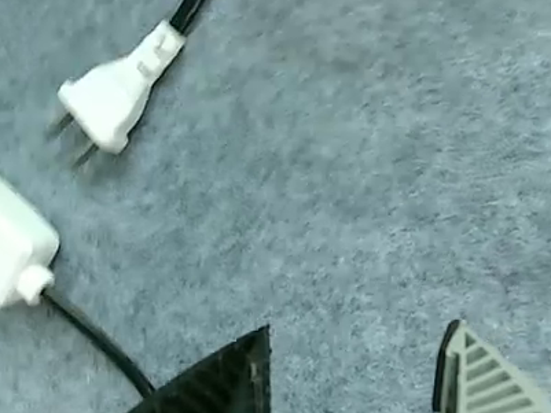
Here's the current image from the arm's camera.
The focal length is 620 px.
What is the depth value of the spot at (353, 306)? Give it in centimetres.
17.8 centimetres
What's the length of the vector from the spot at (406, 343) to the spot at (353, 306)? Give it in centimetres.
1.8 centimetres
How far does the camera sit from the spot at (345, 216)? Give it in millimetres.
176 millimetres
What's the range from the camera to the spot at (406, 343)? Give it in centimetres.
17.5 centimetres
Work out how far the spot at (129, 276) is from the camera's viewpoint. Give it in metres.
0.198 metres
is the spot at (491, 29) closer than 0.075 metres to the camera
No
